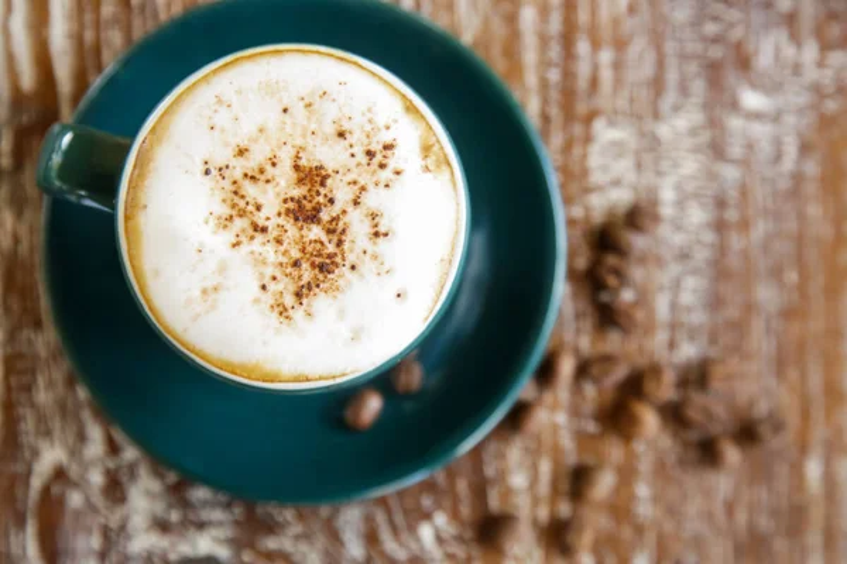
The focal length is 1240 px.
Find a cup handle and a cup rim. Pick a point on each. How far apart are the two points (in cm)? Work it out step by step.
Cup handle: pixel (82, 165), depth ≈ 31.2 cm
Cup rim: pixel (318, 381), depth ≈ 30.2 cm
Difference across the image ≈ 8.1 cm
Depth difference = 31.2 - 30.2 = 1.0 cm
Distance = √(difference across the image² + depth difference²) = √(8.1² + 1.0²) = 8.2 cm
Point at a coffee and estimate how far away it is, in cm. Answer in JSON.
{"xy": [294, 216], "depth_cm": 30.5}
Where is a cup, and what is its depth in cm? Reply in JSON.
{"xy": [113, 171], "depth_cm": 31.2}
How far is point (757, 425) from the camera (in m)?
0.402
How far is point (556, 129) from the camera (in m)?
0.394
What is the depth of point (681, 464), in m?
0.403
